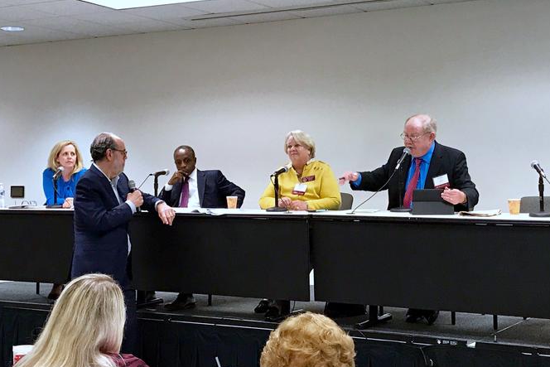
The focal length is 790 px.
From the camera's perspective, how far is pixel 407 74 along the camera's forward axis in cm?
837

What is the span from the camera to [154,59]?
9.92 metres

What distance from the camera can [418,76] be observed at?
8.32 metres

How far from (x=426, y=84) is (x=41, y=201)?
5.44 metres

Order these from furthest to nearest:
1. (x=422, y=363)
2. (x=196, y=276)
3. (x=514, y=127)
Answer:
1. (x=514, y=127)
2. (x=196, y=276)
3. (x=422, y=363)

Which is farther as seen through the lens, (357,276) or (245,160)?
(245,160)

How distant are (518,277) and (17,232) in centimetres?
361

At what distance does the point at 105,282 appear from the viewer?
101 inches

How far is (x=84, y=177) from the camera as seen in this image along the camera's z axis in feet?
15.5

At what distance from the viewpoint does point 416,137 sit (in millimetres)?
5298

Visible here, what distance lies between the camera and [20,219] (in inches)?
232

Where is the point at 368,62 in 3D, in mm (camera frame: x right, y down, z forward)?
(1008, -1308, 8594)

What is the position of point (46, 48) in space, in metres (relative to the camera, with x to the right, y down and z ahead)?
(-3.08, -1.82, 10.71)

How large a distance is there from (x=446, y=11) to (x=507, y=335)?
432cm

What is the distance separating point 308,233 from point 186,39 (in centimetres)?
543

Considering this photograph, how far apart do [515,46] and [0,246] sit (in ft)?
16.8

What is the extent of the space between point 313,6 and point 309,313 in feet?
20.8

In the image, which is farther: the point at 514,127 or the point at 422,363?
the point at 514,127

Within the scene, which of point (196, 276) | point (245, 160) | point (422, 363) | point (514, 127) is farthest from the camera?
point (245, 160)

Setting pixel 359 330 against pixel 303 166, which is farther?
pixel 303 166

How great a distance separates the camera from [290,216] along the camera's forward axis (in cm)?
486

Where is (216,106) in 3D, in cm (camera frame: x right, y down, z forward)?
(-70, -92, 952)

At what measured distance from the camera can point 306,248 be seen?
4827 millimetres
